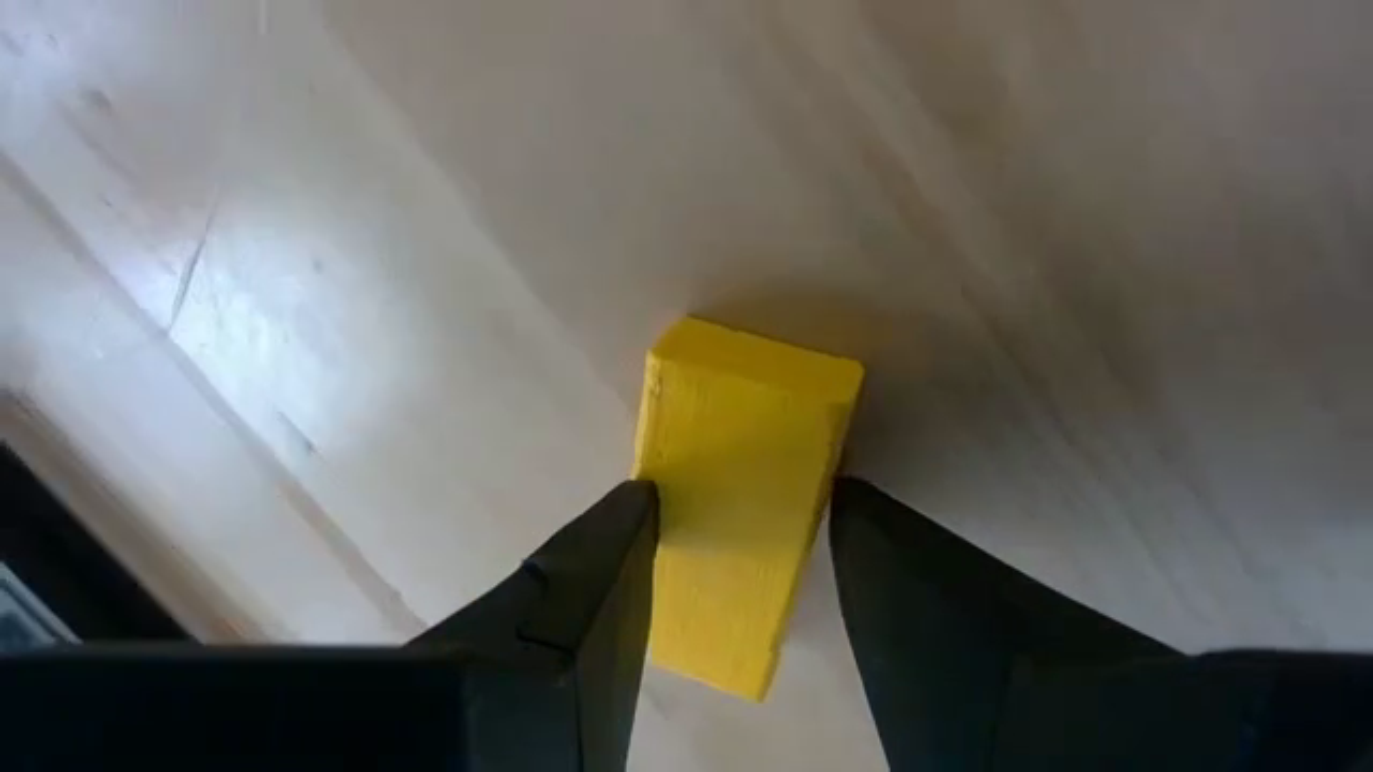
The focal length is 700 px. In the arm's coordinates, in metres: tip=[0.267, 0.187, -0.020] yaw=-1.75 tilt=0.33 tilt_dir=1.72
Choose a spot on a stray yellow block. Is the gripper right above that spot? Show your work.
Stray yellow block: pixel (743, 500)
Going straight down, the gripper lands at: (755, 513)
Gap right in the picture ~ 0.000 m
Gap up in the picture ~ 0.007 m
Picture right, in the arm's axes = (cos(yaw), sin(yaw)) = (cos(-1.75), sin(-1.75)) = (-0.178, -0.984)
Picture up, in the arm's axes = (-sin(yaw), cos(yaw)) = (0.984, -0.178)
Move = gap right * picture right + gap up * picture up = 0.000 * (-0.178, -0.984) + 0.007 * (0.984, -0.178) = (0.007, -0.001) m
Target = tip + move = (0.267, 0.187) + (0.007, -0.001) = (0.274, 0.186) m
Length of the move = sqrt(0.007**2 + (-0.001)**2) = 0.007 m
Lined up (within 0.02 m)? 0.007 < 0.02, so yes
